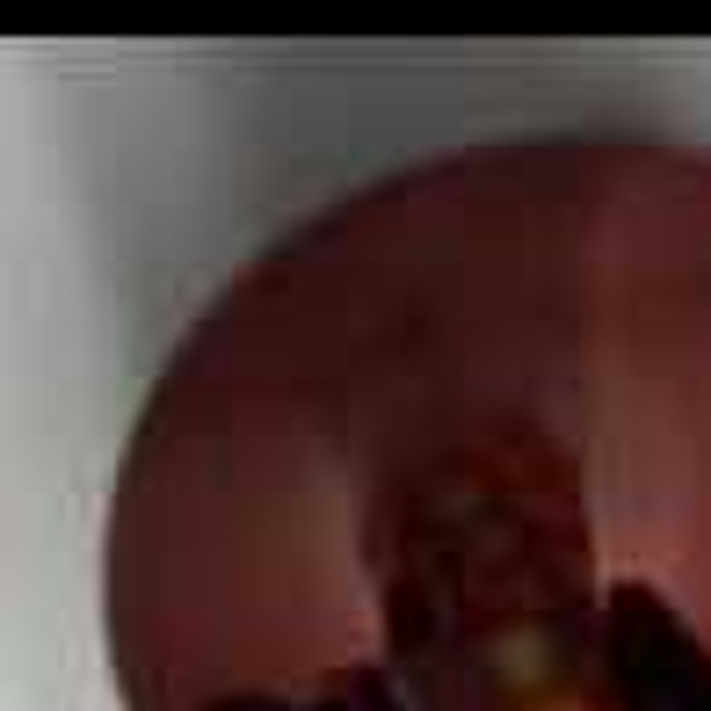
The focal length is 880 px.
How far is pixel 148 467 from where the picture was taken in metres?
0.164

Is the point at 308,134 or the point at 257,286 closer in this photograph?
the point at 257,286

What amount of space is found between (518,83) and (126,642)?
148 mm

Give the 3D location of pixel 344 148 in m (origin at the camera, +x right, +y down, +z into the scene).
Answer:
(-0.003, -0.046, 0.210)

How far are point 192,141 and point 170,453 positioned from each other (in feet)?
0.256

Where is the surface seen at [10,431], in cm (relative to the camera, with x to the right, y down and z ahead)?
(-8.6, 1.9, 21.8)

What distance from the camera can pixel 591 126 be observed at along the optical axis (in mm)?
210

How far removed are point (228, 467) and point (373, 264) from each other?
54 millimetres

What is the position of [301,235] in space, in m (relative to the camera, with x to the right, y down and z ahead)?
(-0.009, -0.020, 0.155)

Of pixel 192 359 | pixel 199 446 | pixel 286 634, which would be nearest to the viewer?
pixel 192 359

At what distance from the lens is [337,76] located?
0.208 metres

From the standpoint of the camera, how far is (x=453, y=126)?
210mm

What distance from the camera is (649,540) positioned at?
0.219m

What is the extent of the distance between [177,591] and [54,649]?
0.226ft

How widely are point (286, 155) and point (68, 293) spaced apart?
0.199 feet

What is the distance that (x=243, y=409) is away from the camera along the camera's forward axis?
0.189m

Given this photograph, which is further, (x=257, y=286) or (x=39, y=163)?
(x=39, y=163)

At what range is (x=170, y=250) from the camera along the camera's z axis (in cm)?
21.3

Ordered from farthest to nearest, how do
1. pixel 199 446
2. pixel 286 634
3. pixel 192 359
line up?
pixel 286 634
pixel 199 446
pixel 192 359

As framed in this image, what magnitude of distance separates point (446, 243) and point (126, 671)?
0.109m

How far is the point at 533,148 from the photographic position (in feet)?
0.521

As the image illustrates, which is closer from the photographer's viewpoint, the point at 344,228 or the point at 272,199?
the point at 344,228

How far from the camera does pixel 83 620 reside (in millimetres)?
224
